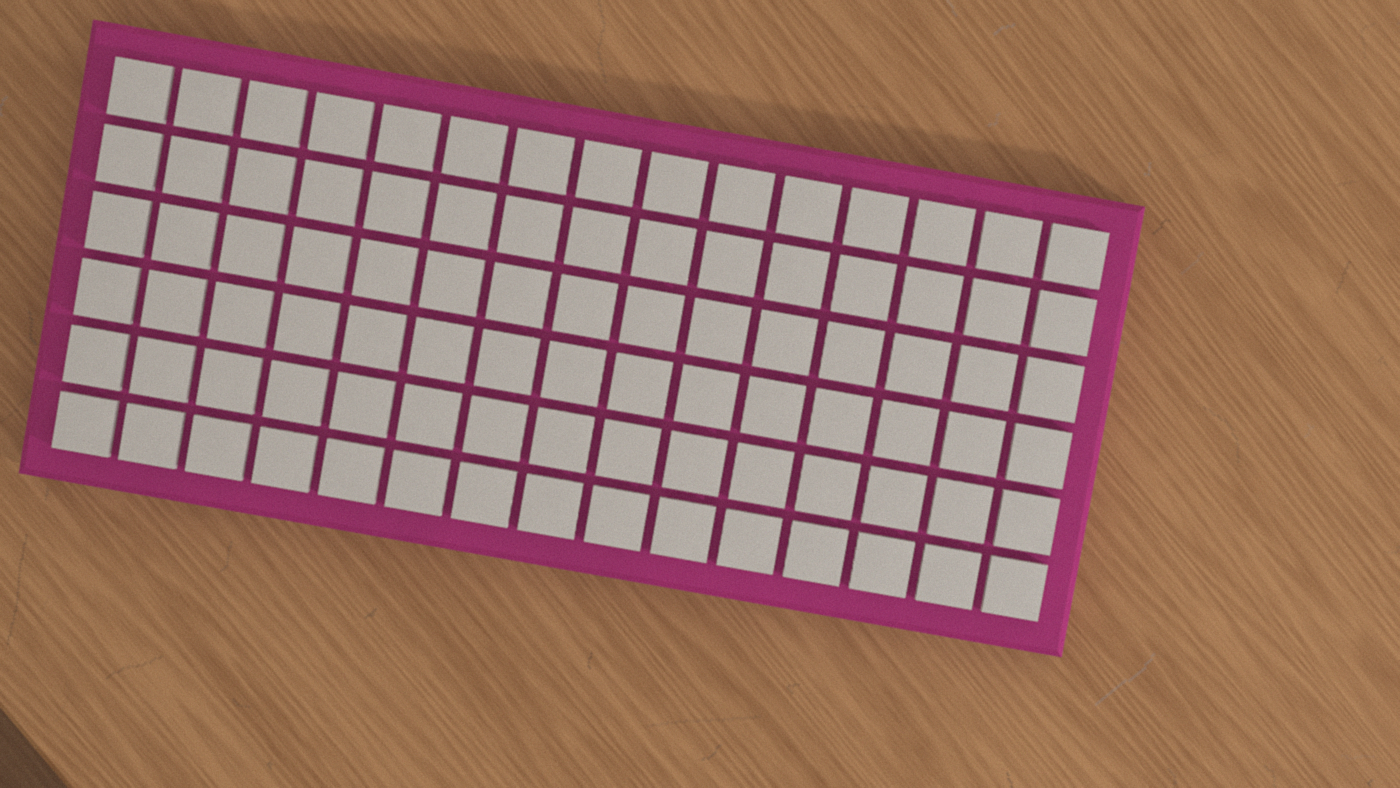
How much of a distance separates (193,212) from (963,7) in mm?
226

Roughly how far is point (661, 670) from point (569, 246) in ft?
0.414

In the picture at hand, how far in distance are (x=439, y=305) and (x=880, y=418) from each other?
0.419 feet

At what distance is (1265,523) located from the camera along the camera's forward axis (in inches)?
23.99

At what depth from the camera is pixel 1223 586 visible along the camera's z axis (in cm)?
61.0

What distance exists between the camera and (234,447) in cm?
59.2

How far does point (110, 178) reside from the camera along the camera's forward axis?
1.931 feet

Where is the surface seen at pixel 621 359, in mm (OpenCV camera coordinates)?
(-22, -10, 590)

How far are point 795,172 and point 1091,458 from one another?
11.6 centimetres

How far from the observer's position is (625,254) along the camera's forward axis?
0.592 m

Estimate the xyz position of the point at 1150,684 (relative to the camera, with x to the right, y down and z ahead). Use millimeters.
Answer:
(131, 84, 611)

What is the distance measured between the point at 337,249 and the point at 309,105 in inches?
1.63

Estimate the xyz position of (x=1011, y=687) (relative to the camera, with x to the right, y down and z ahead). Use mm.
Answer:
(91, 85, 611)

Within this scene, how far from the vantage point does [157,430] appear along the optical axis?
59.1 centimetres

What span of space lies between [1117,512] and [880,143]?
12.7 centimetres

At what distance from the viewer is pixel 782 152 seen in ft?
1.939

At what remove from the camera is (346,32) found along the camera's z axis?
0.604m

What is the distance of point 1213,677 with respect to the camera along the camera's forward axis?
0.611 meters
